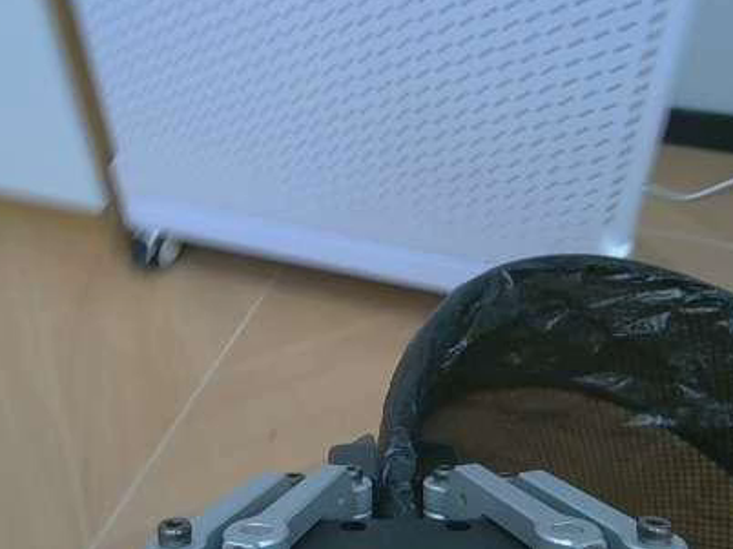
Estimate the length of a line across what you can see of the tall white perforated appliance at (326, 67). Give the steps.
Actual size ≈ 52.8 cm
Endpoints: (92, 67), (671, 67)
Apparent size = 671 - 92 = 579 px
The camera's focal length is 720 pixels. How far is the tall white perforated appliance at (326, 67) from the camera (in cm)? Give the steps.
Depth = focal length * actual size / apparent size = 720 * 52.8 / 579 = 65.7 cm
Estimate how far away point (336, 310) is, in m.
0.806
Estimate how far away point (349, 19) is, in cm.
58.9
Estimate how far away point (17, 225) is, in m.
0.941
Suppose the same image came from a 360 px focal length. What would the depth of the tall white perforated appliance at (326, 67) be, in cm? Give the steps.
Depth = focal length * actual size / apparent size = 360 * 52.8 / 579 = 32.8 cm
